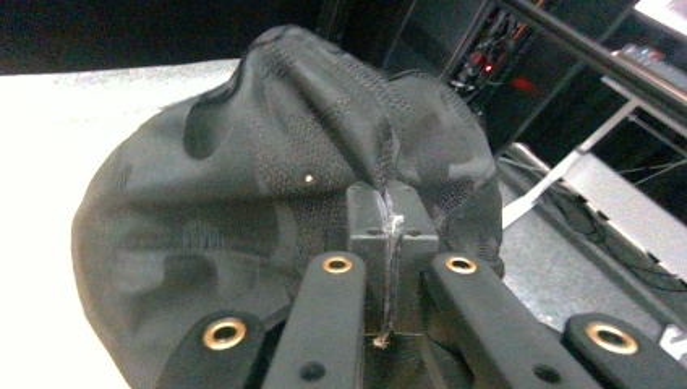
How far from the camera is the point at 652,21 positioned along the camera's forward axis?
1096 millimetres

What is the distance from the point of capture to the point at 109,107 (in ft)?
3.299

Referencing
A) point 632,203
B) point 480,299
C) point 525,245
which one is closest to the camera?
point 480,299

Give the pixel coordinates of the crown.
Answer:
(268,162)

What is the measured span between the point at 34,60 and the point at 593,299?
210.2 cm

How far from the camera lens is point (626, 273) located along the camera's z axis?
5.339 feet

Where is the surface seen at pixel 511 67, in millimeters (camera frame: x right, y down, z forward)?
(874, -659, 1819)

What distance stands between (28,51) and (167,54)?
1.150ft

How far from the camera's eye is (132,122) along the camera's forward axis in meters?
0.467

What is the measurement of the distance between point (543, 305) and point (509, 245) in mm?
267

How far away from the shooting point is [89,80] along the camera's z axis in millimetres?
1050

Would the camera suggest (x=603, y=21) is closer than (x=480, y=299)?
No

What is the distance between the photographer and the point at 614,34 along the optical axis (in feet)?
3.824

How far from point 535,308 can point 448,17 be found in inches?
45.09

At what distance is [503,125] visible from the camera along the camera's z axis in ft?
5.386

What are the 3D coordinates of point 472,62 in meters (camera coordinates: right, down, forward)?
(0.658, -0.669, 1.782)

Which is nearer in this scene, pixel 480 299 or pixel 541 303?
pixel 480 299

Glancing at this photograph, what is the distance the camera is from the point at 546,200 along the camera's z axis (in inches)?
71.36
